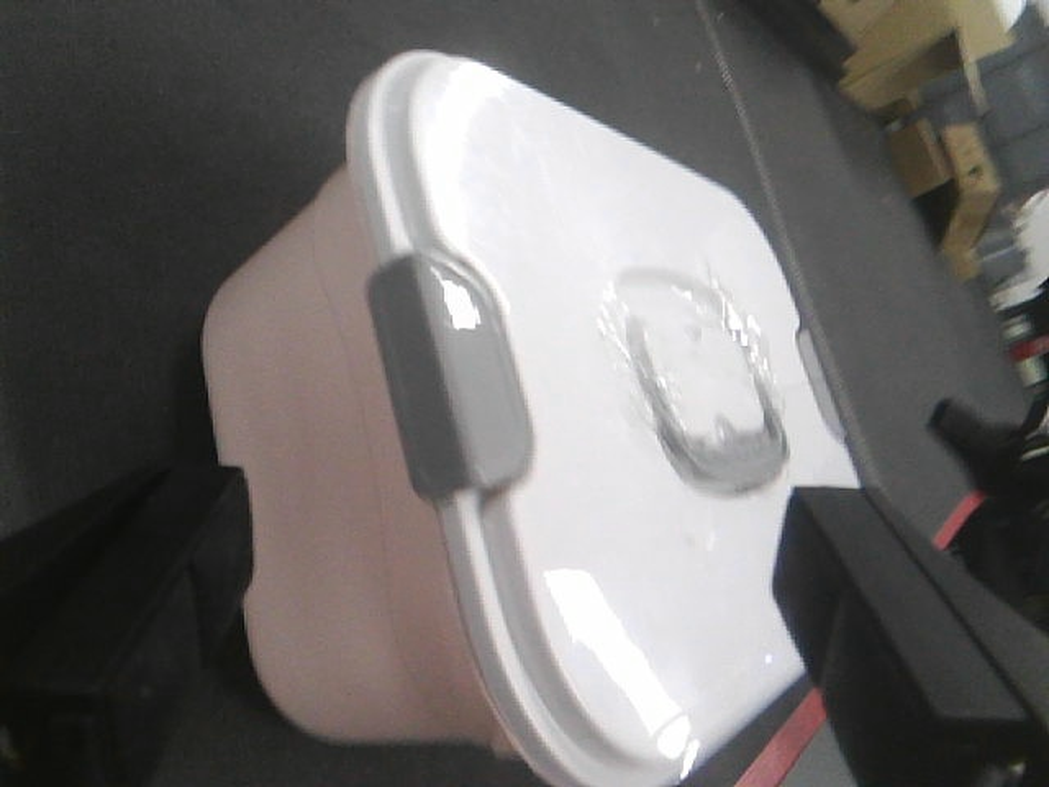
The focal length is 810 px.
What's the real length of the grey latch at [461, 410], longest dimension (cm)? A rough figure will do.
About 6 centimetres
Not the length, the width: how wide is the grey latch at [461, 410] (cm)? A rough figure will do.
About 3 centimetres
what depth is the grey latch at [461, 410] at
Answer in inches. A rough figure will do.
About 8 inches
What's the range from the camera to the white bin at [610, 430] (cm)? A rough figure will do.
About 25 centimetres
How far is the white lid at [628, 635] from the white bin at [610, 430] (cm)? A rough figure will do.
About 6 centimetres
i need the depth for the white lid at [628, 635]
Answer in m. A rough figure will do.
About 0.22 metres
